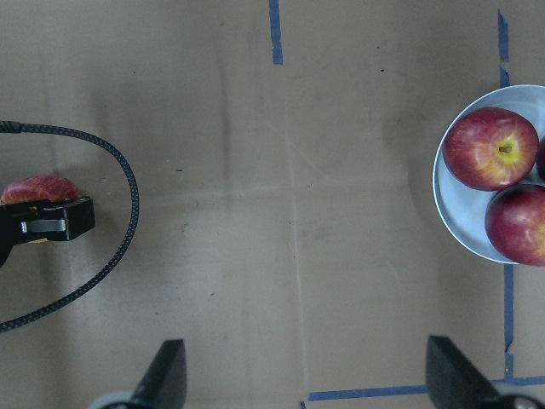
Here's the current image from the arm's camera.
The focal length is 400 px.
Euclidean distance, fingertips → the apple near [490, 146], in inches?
11.1 inches
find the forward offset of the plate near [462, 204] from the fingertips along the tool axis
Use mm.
261 millimeters
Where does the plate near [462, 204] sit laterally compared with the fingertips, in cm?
Right: 18.5 centimeters
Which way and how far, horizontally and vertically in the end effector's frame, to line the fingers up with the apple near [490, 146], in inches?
Right: 7.0 inches and up: 3.4 inches
